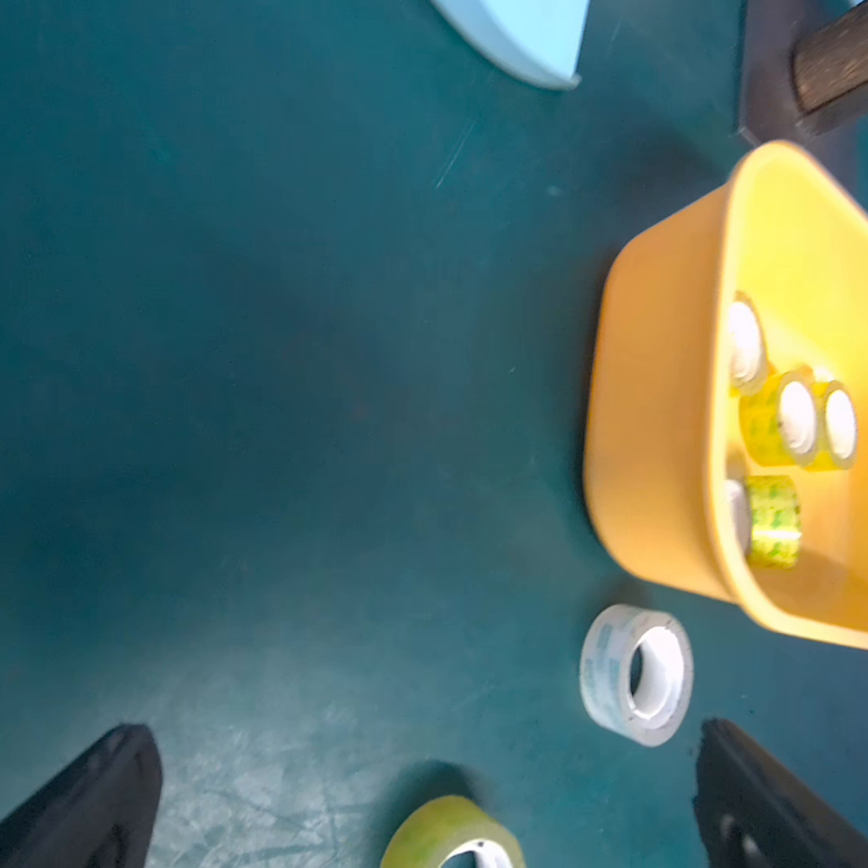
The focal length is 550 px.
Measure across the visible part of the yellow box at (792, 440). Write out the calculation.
Actual size ≈ 16.3 cm
Edge pixels: (769, 628), (827, 174)
Size in the image = √((827 - 769)² + (628 - 174)²) = 458 px
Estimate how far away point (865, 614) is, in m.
0.279
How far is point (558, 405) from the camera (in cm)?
21.0
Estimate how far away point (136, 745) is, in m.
0.086
